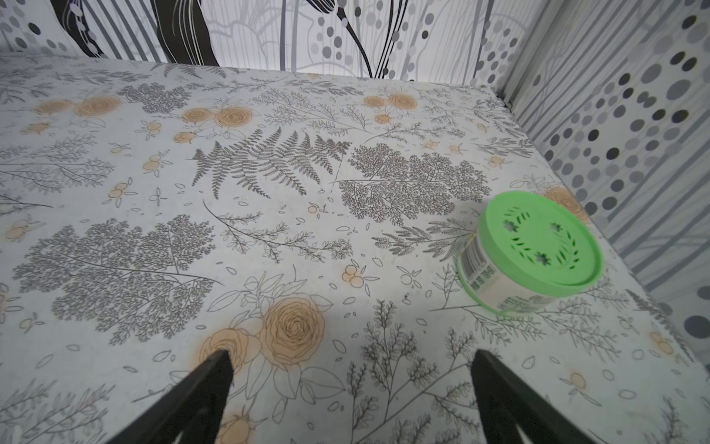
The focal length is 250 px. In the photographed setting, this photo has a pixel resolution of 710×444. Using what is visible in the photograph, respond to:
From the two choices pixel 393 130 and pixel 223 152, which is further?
pixel 393 130

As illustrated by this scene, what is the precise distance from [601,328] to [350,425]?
7.28 inches

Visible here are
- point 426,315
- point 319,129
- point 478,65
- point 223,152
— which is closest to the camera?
point 426,315

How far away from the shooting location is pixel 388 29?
363mm

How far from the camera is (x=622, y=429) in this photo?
14.1cm

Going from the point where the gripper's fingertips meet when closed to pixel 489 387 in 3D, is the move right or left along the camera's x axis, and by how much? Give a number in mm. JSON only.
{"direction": "right", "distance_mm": 46}

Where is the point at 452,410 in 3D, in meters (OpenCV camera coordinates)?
(0.057, 0.099, 0.139)

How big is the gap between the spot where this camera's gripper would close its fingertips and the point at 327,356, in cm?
6.2

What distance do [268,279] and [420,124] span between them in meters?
0.248

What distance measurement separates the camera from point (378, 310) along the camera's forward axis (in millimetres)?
169

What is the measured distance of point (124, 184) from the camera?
213 mm

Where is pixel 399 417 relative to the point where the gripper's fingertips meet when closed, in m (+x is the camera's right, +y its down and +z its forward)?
(0.026, 0.049, 0.040)

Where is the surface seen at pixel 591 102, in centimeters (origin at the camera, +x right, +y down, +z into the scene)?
(30.0, -13.8, 30.9)

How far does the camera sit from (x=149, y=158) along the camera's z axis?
234mm

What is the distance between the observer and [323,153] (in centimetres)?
26.1

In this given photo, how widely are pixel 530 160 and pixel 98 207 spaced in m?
0.421

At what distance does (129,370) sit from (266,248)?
0.097 metres

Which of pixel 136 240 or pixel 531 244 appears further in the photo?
pixel 136 240

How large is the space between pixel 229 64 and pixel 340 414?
44.2cm

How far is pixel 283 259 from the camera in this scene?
0.185 meters

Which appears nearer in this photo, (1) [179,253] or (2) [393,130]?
(1) [179,253]

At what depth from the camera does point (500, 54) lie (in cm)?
39.1

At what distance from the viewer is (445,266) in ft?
0.634

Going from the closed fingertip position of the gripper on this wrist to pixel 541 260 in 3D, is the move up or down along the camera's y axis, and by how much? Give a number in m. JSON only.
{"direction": "up", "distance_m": 0.030}

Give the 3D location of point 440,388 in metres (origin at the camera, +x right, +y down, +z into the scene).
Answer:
(0.052, 0.091, 0.145)

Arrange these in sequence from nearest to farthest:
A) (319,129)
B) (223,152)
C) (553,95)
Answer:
1. (223,152)
2. (319,129)
3. (553,95)

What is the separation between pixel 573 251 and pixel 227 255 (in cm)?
22.5
